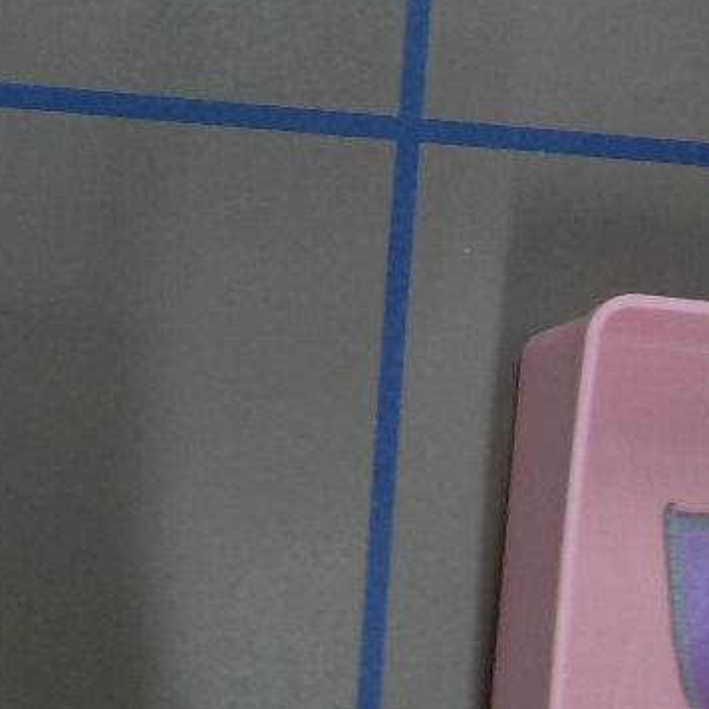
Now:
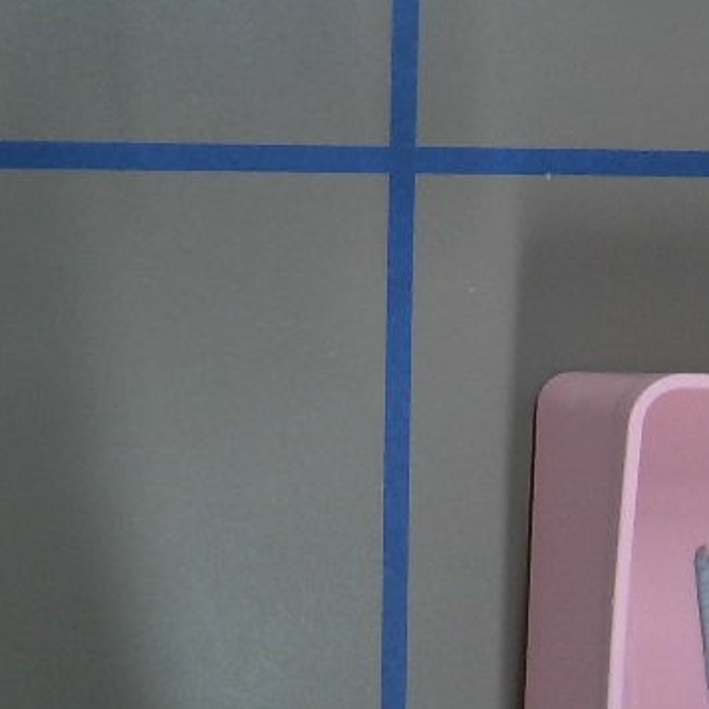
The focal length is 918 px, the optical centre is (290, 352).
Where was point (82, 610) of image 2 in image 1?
[93, 517]
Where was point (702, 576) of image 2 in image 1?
[669, 530]
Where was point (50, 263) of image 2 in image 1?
[90, 199]
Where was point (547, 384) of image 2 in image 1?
[529, 341]
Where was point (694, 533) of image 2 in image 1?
[663, 488]
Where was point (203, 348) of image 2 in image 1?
[220, 285]
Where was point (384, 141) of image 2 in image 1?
[393, 112]
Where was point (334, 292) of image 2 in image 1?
[341, 243]
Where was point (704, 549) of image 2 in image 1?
[672, 504]
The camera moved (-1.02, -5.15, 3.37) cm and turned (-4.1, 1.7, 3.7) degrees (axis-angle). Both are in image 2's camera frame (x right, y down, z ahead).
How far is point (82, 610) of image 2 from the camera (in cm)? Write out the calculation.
Match in image 1: (93, 517)
Lens distortion: small
With the camera's turn undone = (93, 517) rotated by (4.1, -1.7, -3.7) degrees = (76, 464)
Parallax in y = 464 - 610 = -146 px
Pixels from centre = 464 - 352 = 112 px
Depth = (focal length · move down - pixels from centre · move ahead) / parallax = (918 · (-5.15) - 112 · 3.37) / (-146) = (-4727.7 - 377.44) / (-146) = -5105.14 / (-146) = 35.0 cm
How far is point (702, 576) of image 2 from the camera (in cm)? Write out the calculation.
Match in image 1: (669, 530)
Lens distortion: small
With the camera's turn undone = (669, 530) rotated by (4.1, -1.7, -3.7) degrees = (642, 438)
Parallax in y = 438 - 576 = -138 px
Pixels from centre = 438 - 352 = 86 px
Depth = (focal length · move down - pixels from centre · move ahead) / parallax = (918 · (-5.15) - 86 · 3.37) / (-138) = (-4727.7 - 289.82) / (-138) = -5017.52 / (-138) = 36.4 cm
